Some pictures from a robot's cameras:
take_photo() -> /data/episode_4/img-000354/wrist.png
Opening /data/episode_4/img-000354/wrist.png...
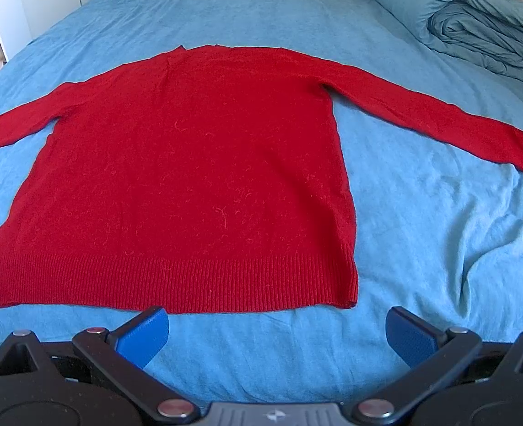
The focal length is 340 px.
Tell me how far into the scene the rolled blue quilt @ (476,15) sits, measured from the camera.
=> 56.5 cm.
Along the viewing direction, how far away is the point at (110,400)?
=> 5.5 cm.
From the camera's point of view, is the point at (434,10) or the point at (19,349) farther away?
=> The point at (434,10).
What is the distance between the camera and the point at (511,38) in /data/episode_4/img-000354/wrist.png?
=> 57.0 cm.
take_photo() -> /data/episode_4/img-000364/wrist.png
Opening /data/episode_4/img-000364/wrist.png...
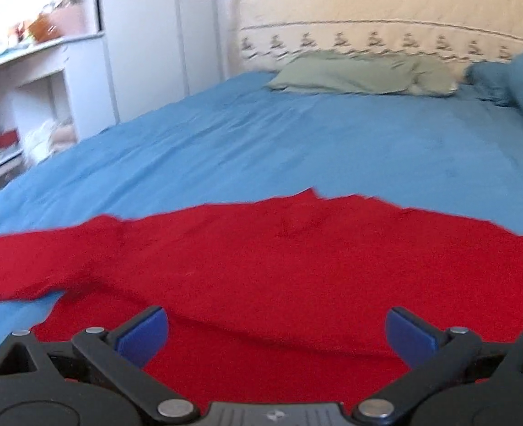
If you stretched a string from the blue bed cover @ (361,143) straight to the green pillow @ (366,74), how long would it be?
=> 63.3 cm.
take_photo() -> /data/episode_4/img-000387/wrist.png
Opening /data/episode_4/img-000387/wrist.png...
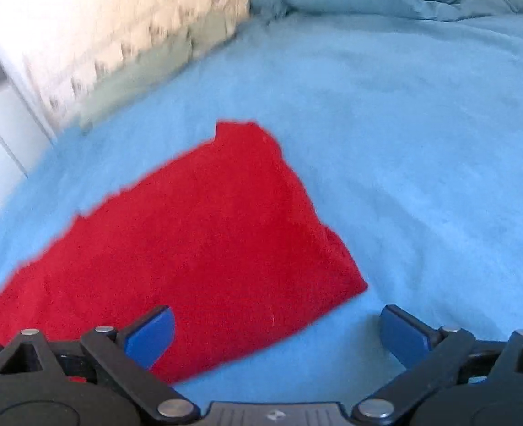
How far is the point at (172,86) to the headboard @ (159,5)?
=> 81.3 cm.
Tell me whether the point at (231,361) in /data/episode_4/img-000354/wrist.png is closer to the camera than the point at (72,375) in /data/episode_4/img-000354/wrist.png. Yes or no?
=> No.
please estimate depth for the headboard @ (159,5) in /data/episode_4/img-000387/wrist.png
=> 133.0 cm.
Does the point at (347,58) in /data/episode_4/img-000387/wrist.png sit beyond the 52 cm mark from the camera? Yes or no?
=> No.
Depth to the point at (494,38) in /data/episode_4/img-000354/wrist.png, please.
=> 58.3 cm.
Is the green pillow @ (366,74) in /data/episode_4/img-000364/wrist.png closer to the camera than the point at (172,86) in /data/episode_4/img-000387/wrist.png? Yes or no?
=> No.
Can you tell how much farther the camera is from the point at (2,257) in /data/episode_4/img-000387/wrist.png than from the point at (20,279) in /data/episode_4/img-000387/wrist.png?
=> 16.5 cm.
